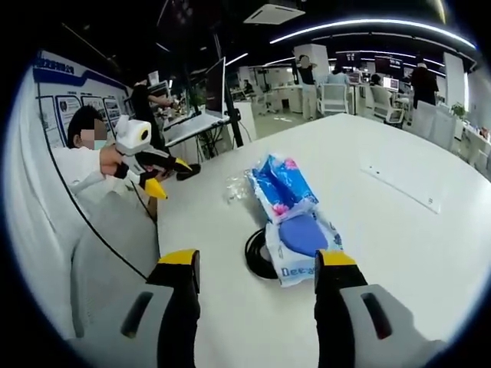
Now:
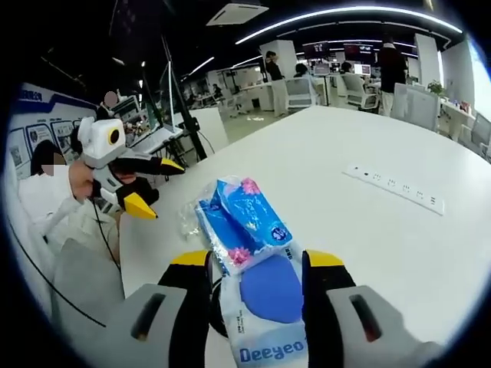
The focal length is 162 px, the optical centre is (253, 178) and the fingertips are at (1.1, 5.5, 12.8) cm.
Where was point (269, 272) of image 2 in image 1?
[300, 225]
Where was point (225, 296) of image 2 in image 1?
[269, 234]
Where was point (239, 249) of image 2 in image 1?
[280, 205]
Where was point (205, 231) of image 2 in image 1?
[254, 191]
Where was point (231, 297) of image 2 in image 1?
[273, 236]
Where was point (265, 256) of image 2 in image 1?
[299, 212]
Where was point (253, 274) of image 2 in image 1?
[289, 225]
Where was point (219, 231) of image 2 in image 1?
[266, 191]
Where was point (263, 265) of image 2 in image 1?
[296, 220]
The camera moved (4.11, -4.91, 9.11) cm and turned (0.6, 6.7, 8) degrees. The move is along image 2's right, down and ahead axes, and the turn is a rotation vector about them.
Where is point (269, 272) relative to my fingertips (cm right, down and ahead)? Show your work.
Match in image 1: (300, 225)
Lens distortion: too large to triangulate
Estimated depth ~ 18.5 cm
Right of the camera ~ 2.1 cm
Down from the camera ~ 12.2 cm
From the fingertips = (right, down, depth) - fingertips = (2.1, 12.2, 18.5) - (1.1, 5.5, 12.8) = (1.0, 6.7, 5.7) cm
Would the fingertips close on that exact spot? no
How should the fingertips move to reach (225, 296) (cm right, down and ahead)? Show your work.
Match in image 1: (269, 234)
Lens distortion: too large to triangulate
Estimated depth ~ 15.1 cm
Right of the camera ~ -3.4 cm
Down from the camera ~ 13.8 cm
From the fingertips = (right, down, depth) - fingertips = (-3.4, 13.8, 15.1) - (1.1, 5.5, 12.8) = (-4.5, 8.3, 2.3) cm
Would the fingertips close on that exact spot? no
